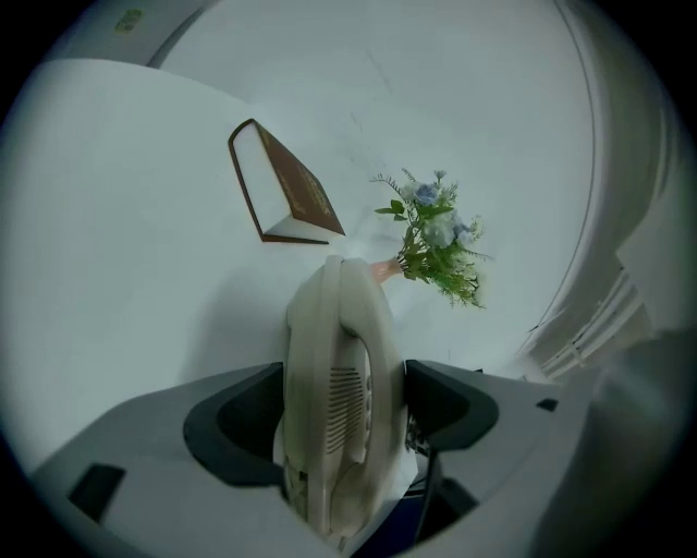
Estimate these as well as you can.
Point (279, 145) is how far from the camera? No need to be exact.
19 cm.
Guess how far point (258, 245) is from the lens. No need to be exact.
16 cm.
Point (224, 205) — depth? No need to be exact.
13 cm.
